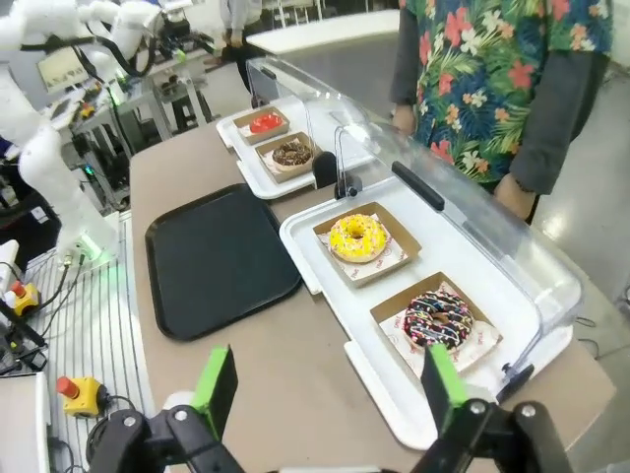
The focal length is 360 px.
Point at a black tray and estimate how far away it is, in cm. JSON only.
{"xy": [221, 265], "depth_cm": 62.4}
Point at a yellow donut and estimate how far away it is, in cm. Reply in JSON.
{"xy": [357, 236], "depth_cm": 58.9}
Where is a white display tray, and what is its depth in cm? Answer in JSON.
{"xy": [449, 253], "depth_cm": 55.9}
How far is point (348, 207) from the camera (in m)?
0.660
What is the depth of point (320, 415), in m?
0.415
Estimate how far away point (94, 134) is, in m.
2.268
